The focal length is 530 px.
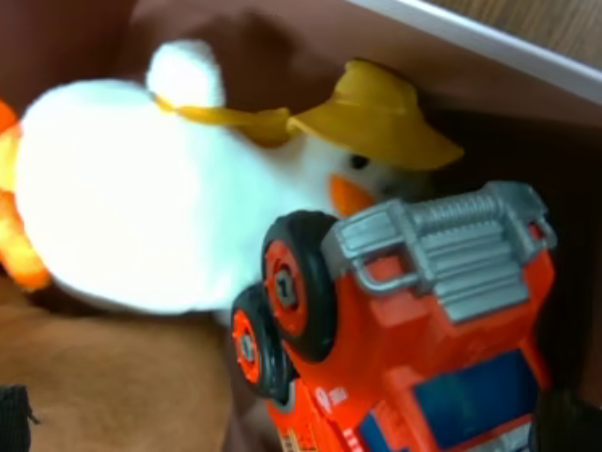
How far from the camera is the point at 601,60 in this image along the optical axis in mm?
178

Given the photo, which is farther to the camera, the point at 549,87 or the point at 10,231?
the point at 10,231

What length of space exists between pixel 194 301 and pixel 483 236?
0.264 feet

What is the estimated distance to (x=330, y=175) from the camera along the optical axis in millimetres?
152

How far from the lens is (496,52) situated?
0.331ft

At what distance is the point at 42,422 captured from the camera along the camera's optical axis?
0.432 feet

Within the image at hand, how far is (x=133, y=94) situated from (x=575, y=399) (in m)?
0.12

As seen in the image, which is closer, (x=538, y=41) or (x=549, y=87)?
(x=549, y=87)

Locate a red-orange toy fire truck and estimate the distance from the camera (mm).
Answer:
(428, 372), 109 mm

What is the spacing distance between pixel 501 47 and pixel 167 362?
11.8 cm

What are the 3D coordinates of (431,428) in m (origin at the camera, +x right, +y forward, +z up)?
(0.027, 0.109, -0.042)

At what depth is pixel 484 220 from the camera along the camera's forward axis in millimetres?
111

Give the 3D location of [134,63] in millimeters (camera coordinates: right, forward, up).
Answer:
(-67, 208, 65)

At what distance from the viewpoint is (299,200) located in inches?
5.94

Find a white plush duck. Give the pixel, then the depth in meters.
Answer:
(139, 178), 0.136 meters

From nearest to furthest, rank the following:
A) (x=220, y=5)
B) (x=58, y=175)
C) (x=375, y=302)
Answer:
(x=375, y=302) < (x=58, y=175) < (x=220, y=5)

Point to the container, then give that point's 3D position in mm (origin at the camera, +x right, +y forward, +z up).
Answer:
[26, 8], at (-85, 158, 67)

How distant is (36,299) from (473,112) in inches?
5.87

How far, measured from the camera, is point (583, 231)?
17.8 cm

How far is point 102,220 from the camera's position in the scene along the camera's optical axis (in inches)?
5.35

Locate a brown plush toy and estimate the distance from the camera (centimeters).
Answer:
(75, 405), 13.6 centimeters
